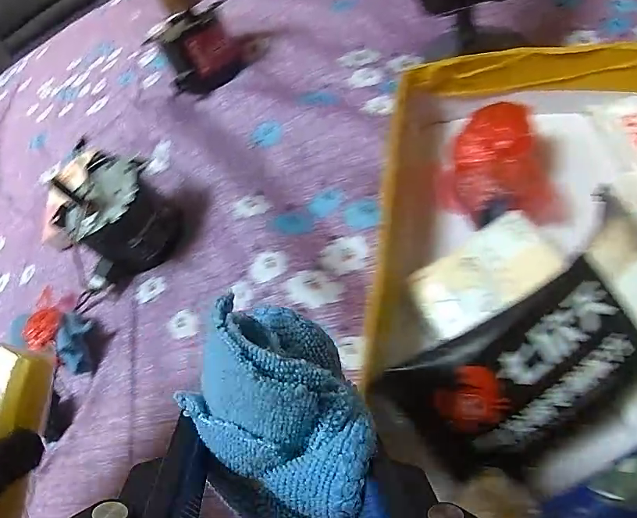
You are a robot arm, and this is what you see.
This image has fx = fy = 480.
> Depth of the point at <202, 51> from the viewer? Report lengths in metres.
~0.346 metres
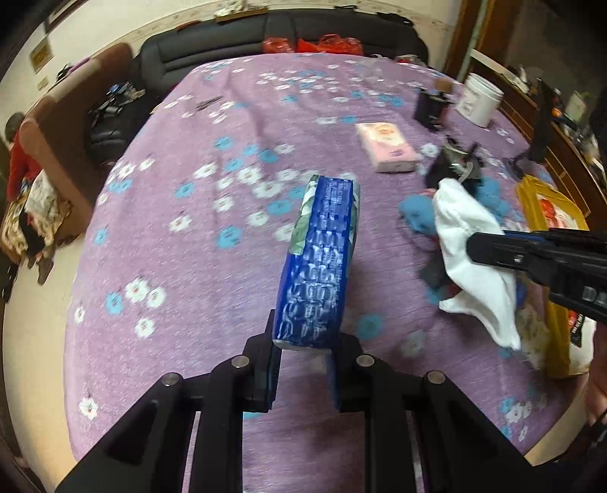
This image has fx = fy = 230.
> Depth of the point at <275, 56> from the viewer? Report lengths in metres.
~0.448 metres
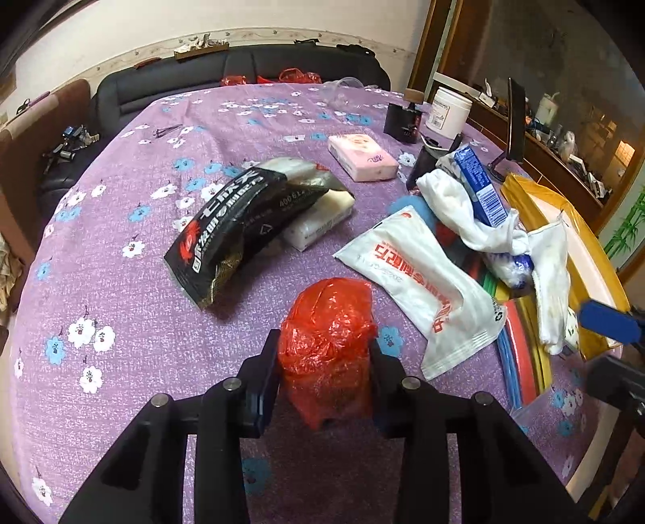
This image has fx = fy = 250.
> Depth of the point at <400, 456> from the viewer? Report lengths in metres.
~0.101 metres
